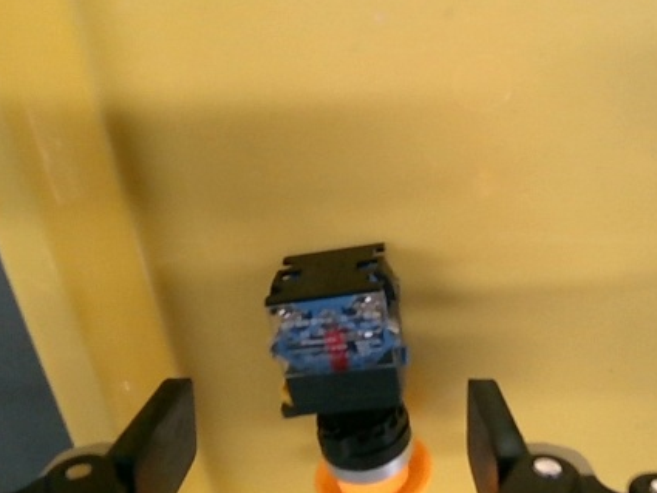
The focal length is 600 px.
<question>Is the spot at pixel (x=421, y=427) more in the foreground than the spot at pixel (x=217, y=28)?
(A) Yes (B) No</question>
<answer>B</answer>
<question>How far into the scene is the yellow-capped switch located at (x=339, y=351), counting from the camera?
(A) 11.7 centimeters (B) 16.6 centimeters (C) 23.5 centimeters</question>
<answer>B</answer>
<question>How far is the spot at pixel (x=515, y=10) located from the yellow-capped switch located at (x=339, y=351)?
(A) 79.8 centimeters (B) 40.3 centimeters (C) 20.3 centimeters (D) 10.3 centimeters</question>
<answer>D</answer>
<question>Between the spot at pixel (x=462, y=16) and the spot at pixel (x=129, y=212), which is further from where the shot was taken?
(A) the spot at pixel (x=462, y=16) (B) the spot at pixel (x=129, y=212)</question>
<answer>B</answer>
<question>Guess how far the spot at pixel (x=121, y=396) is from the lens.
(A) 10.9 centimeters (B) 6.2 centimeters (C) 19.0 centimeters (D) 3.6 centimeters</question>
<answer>C</answer>
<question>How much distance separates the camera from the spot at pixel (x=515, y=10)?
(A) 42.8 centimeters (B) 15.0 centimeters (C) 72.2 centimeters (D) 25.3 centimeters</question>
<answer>B</answer>
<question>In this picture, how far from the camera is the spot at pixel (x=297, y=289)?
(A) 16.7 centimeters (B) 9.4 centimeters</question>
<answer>A</answer>
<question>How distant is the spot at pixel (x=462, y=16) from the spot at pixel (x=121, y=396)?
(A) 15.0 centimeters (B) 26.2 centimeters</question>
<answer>A</answer>
